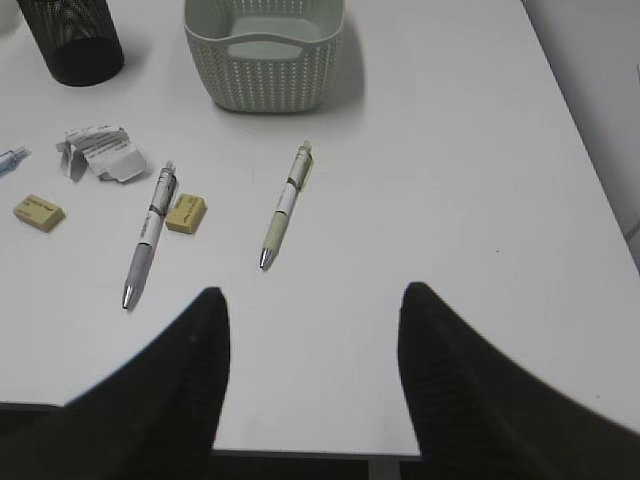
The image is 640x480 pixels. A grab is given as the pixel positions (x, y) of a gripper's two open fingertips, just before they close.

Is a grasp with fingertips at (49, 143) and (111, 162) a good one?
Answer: No

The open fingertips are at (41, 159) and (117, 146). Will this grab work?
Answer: No

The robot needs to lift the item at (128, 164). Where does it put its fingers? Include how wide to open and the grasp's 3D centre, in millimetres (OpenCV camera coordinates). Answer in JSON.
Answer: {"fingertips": [[54, 166], [154, 156]], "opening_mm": 83, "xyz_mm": [-192, -53, 437]}

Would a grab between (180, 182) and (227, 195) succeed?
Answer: No

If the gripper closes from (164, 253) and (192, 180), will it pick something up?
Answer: Yes

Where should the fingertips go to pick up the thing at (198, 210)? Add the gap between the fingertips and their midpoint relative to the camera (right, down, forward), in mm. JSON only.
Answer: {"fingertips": [[162, 209], [212, 223]], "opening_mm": 45, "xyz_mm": [-113, -5, 413]}

